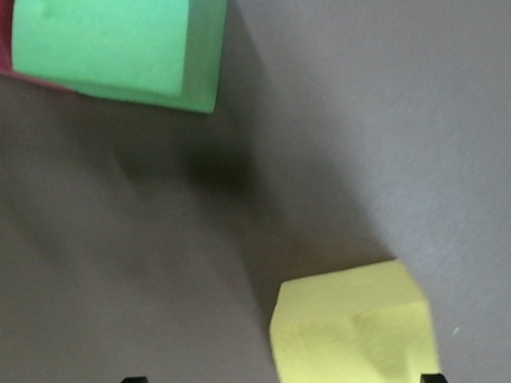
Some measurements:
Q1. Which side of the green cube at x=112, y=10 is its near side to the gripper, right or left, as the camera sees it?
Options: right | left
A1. right

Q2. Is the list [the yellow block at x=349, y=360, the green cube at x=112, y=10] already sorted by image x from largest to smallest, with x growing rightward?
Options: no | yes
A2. yes

